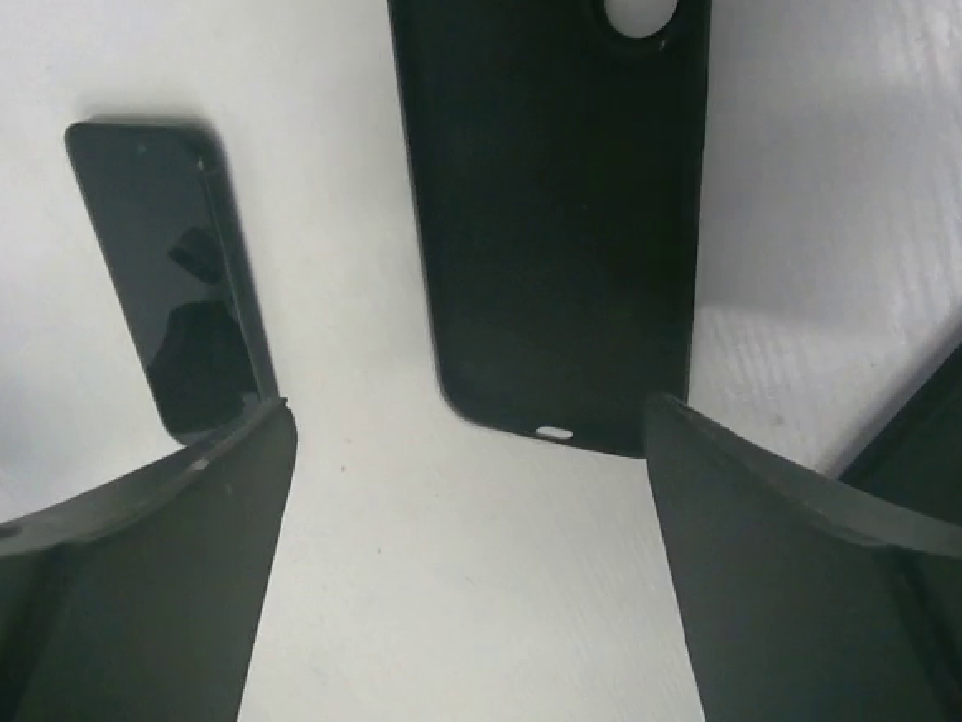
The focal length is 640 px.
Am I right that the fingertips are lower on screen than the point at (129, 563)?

no

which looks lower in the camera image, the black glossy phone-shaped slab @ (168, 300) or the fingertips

the fingertips

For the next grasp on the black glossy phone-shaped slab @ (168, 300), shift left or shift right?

left

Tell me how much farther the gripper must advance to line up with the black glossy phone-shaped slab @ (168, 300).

0.090 metres

